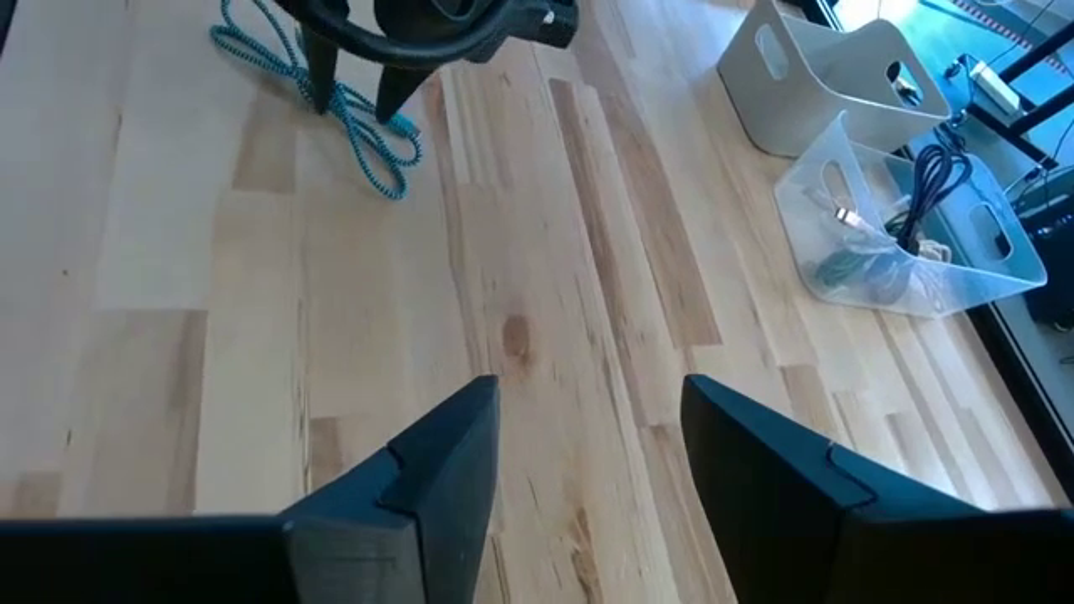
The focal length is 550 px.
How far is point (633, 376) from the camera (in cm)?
33.5
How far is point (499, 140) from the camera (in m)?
0.379
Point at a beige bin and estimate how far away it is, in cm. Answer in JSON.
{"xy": [802, 72], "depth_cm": 44.5}
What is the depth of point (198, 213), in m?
0.272
